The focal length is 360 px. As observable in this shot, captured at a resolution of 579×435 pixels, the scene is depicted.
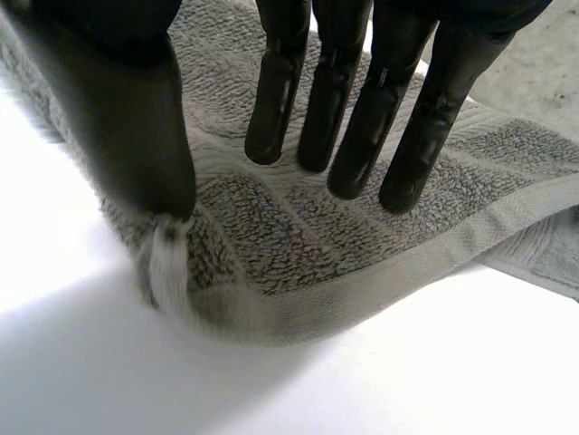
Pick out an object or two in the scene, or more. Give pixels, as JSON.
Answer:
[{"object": "towel", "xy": [298, 246]}]

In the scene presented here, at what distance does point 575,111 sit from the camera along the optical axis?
0.538m

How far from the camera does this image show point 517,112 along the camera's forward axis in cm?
58.6

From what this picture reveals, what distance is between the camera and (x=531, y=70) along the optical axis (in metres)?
0.562

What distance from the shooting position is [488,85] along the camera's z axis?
606 mm

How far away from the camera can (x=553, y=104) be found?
0.554m

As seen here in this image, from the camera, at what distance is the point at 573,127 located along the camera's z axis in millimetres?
545
